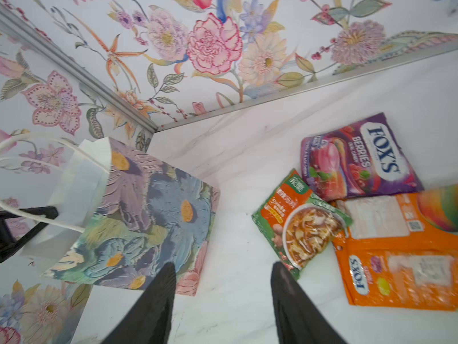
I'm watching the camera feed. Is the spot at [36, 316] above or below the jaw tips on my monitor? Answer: Below.
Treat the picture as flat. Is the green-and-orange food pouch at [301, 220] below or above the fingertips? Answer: Above.
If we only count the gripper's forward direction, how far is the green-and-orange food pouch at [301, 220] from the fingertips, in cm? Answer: 17.7 centimetres.
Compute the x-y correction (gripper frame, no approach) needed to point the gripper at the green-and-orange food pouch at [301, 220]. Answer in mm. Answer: 134 millimetres to the right, 131 millimetres down.
